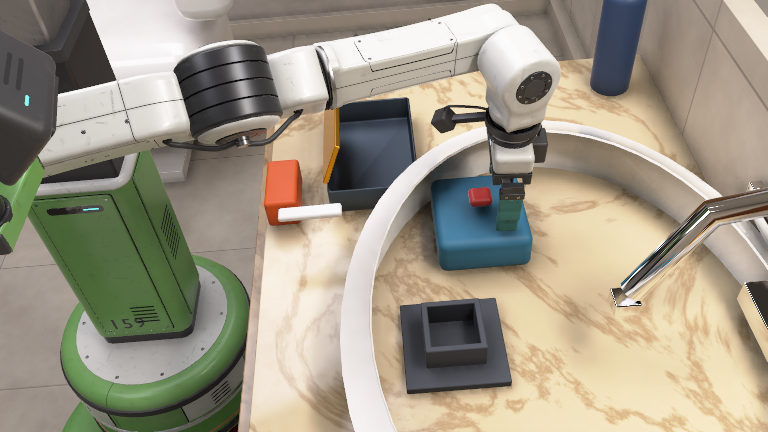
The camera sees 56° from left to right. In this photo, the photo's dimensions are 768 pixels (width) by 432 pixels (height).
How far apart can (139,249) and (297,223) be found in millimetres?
335

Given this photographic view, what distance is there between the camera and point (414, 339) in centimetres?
93.9

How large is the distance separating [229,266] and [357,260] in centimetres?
139.2

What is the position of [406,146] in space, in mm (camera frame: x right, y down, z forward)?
(38, -117, 1216)

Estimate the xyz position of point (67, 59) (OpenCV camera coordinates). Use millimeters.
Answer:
(-436, -216, 999)

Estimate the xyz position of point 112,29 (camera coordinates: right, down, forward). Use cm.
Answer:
(-81.8, -56.2, 218.6)

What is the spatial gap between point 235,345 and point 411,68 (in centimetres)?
83.2

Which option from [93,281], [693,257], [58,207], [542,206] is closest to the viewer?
[693,257]

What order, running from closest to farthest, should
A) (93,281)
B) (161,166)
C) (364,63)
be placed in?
(364,63)
(93,281)
(161,166)

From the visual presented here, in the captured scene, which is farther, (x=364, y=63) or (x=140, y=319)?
(x=140, y=319)

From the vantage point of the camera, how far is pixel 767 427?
2.746 ft

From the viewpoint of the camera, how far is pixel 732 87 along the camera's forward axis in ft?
3.299

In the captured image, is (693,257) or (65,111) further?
(693,257)

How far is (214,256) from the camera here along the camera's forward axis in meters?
2.289

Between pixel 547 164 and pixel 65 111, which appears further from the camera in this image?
pixel 547 164

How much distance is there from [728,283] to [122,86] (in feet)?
2.631

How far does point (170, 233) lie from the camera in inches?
53.24

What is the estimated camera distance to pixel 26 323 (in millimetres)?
2154

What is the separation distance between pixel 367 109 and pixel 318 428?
0.583 meters

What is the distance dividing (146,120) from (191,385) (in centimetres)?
82.1

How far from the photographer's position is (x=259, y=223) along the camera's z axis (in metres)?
1.154

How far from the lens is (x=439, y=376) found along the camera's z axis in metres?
0.898

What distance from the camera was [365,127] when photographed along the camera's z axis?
125.8 cm
